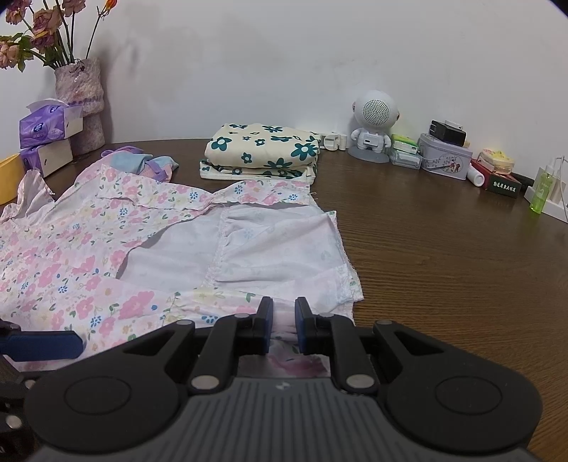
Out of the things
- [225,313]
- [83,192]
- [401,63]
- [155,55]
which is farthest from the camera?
[155,55]

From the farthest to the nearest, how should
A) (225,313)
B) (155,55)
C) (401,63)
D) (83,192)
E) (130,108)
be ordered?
(130,108)
(155,55)
(401,63)
(83,192)
(225,313)

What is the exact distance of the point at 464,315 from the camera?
0.557 ft

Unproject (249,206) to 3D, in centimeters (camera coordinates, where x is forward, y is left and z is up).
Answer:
(27.3, 3.6, 3.6)

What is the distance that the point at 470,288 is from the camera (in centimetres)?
19.4

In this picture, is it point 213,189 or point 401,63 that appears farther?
point 401,63

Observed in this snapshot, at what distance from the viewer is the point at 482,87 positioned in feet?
1.239

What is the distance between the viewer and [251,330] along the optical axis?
3.62 inches

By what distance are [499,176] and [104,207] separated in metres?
0.663

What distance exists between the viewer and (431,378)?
52mm

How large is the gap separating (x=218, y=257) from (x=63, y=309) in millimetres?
136

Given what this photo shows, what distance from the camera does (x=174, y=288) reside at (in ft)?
0.586

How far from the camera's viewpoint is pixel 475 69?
360 mm

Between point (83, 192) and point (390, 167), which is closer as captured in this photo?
point (83, 192)

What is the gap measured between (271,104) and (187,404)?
547 millimetres

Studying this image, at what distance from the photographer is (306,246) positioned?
199 mm

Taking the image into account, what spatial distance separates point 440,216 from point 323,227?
0.650ft

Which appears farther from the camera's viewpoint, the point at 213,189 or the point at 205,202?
the point at 213,189

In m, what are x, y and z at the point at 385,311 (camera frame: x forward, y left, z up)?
(0.176, -0.073, -0.051)

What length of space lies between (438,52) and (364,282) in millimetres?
510

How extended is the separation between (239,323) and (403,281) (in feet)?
0.521

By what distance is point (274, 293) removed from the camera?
0.175m

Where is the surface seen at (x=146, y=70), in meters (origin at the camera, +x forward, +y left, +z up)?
(0.464, 0.322, 0.397)
